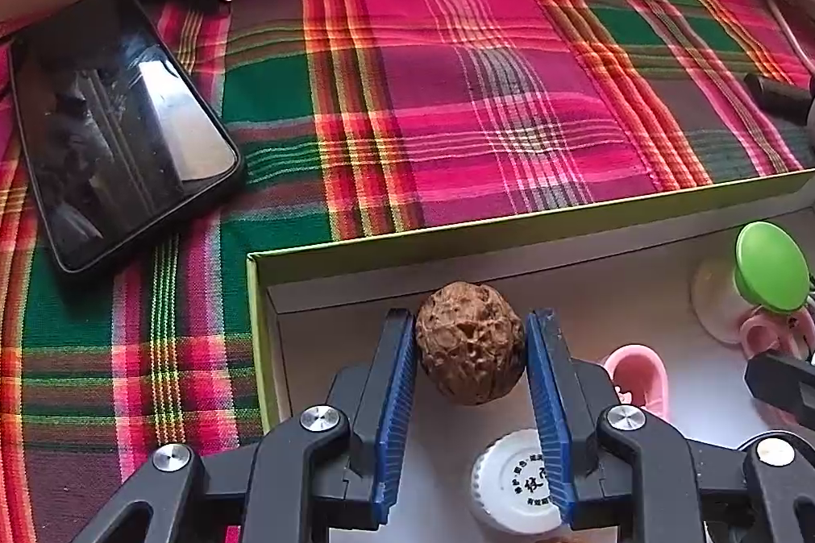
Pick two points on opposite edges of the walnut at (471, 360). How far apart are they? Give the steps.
Real size ≈ 3.0 cm
Edge pixels: (464, 282), (476, 405)
Size in pixels = √((476 − 464)² + (405 − 282)²) = 124 px
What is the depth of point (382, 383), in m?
0.090
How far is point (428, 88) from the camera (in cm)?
19.6
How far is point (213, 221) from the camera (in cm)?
14.4
